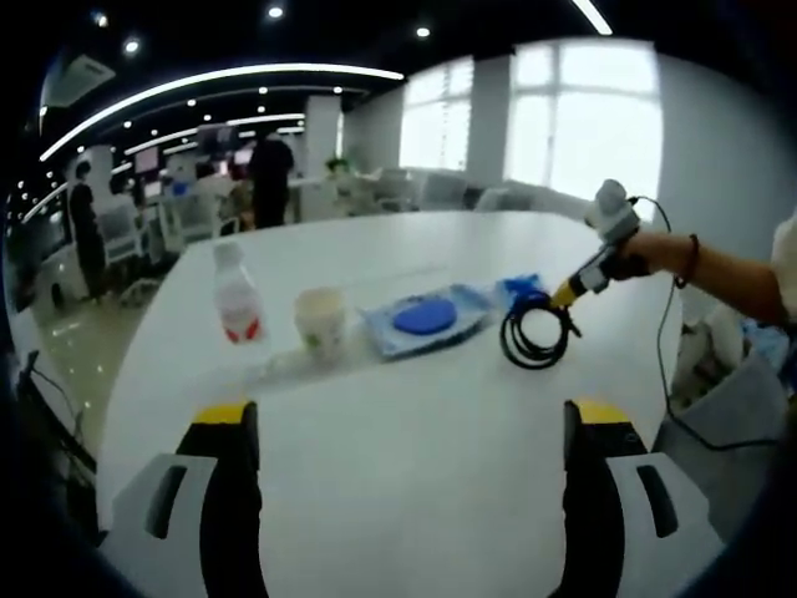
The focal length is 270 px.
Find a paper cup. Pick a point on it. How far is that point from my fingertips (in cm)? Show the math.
Where the fingertips would meet: pixel (403, 394), depth ≈ 12.4 cm
Paper cup: pixel (323, 324), depth ≈ 29.0 cm
Forward = object depth − fingertip depth = 29.0 − 12.4 = 16.6 cm
Right of the fingertips ≈ -9.5 cm
Down from the fingertips ≈ -1.4 cm
Total distance = √(forward² + right² + down²) = √(16.6² + (-9.5)² + (-1.4)²) = 19.2 cm
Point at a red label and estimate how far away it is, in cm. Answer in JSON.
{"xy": [252, 330], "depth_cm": 25.2}
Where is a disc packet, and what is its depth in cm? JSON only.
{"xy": [425, 319], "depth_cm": 40.8}
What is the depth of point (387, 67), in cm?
327.2
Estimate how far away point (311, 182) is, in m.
2.678
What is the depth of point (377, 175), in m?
2.998
